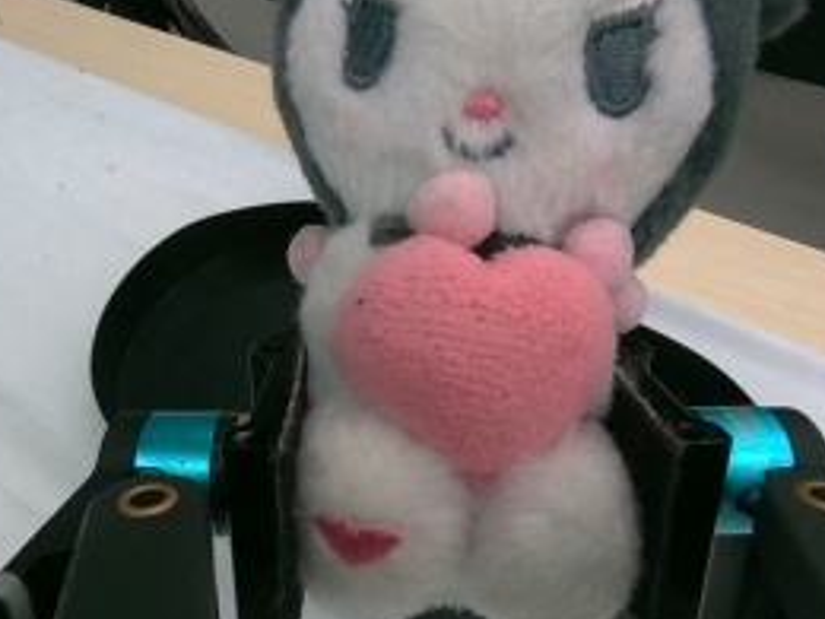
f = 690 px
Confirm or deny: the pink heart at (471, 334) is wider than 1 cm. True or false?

true

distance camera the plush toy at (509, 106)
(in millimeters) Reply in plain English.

The plush toy at (509, 106) lies at roughly 64 mm from the camera.

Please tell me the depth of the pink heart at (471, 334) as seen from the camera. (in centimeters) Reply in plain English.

Measured from the camera, the pink heart at (471, 334) is 5.7 cm away.

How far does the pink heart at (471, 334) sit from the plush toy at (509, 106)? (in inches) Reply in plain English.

Straight-line distance, the plush toy at (509, 106) to the pink heart at (471, 334): 0.9 in.

